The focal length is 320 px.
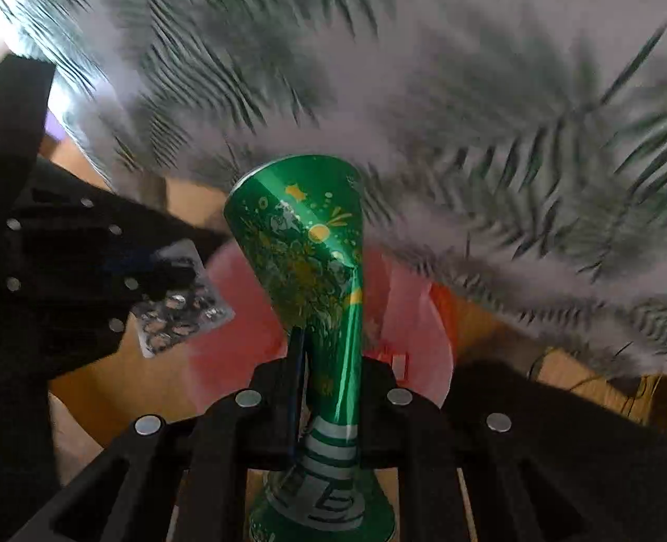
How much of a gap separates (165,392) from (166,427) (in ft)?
2.162

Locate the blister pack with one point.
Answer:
(180, 311)

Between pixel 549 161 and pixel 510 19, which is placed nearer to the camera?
pixel 510 19

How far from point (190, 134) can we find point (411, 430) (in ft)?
0.897

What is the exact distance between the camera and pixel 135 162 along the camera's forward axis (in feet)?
1.174

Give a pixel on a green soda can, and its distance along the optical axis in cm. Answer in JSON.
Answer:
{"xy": [316, 277], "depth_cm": 9.2}

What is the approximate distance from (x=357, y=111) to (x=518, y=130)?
3.06 inches

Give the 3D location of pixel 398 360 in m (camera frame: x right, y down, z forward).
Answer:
(0.087, 0.121, 0.415)

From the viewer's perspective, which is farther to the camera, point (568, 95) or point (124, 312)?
point (124, 312)

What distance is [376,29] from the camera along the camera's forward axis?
0.301 ft

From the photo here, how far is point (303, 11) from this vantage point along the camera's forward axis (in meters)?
0.095

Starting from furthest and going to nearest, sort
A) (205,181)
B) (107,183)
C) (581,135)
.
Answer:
(107,183) > (205,181) > (581,135)

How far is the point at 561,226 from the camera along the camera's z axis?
0.133 meters

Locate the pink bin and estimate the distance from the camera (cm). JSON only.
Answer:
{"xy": [238, 330], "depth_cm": 41.8}

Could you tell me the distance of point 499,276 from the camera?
22.1 cm

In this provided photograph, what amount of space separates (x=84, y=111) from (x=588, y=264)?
1.579 feet

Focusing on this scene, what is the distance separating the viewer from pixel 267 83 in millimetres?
152

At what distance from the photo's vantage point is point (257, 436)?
7.1 centimetres

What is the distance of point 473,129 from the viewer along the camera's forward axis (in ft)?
0.379

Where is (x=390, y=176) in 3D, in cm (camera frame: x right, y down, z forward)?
(3.4, -5.7, 18.6)
